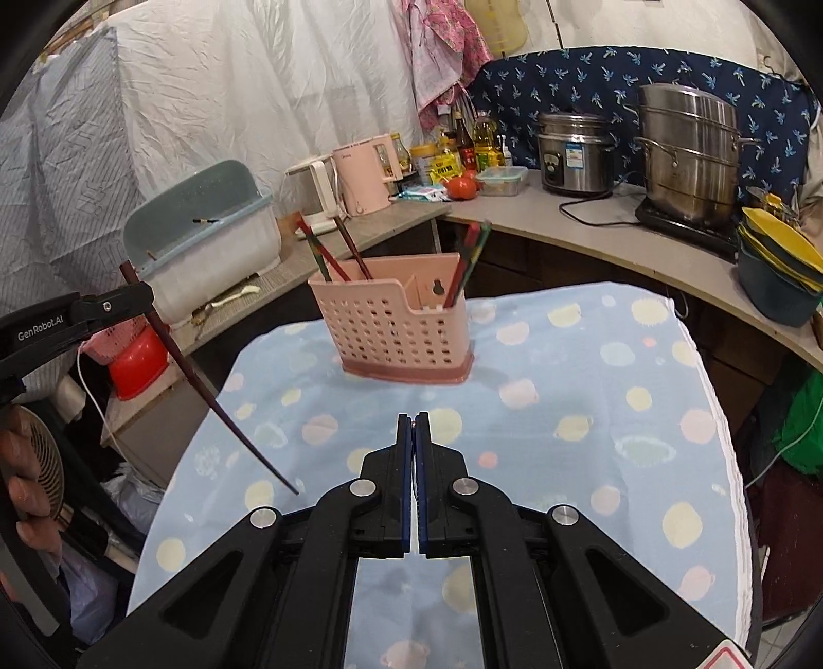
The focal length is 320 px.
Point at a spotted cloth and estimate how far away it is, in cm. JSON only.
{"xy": [587, 403], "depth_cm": 31.4}
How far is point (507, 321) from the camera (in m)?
0.449
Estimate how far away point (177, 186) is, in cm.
56.0
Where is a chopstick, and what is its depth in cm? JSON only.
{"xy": [469, 242], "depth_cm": 25.4}
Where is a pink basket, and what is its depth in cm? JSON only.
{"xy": [390, 326], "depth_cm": 37.1}
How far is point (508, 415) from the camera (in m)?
0.336
